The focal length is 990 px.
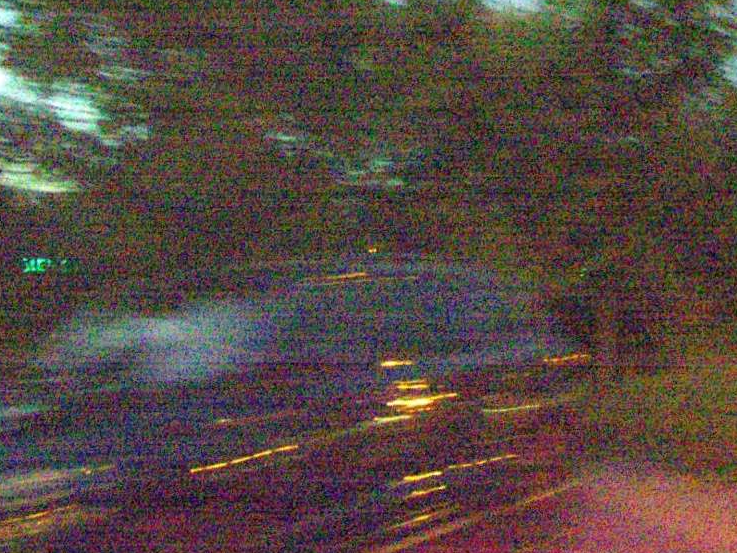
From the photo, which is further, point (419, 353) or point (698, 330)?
point (698, 330)

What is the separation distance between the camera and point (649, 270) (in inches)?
602

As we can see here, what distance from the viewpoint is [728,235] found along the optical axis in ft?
56.9

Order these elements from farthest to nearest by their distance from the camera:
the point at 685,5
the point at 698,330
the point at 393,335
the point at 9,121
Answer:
the point at 698,330, the point at 685,5, the point at 9,121, the point at 393,335

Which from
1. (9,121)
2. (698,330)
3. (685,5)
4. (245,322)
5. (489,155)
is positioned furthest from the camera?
(698,330)

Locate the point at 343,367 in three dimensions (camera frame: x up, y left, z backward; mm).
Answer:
(-385, 127, -4499)

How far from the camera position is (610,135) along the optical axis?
47.8ft

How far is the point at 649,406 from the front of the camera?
10166mm

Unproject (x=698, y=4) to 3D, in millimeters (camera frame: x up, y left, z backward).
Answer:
(3478, -4197, -14403)

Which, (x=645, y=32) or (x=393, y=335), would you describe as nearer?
(x=393, y=335)

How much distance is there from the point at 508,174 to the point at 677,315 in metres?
4.09

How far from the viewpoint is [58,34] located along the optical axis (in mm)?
7979

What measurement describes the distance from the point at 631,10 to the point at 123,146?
7.79 meters

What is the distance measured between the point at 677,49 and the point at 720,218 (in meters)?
3.68

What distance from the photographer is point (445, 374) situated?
482 cm

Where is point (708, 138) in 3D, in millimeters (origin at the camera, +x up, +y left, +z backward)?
(2000, -4883, -16345)

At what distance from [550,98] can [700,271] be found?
140 inches

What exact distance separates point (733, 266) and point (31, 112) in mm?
12434

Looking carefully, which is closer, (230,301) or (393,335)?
(230,301)

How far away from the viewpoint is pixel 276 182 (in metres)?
9.57

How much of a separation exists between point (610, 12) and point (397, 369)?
1072 cm

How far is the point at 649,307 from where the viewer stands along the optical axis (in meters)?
15.5

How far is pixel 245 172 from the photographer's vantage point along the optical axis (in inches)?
364
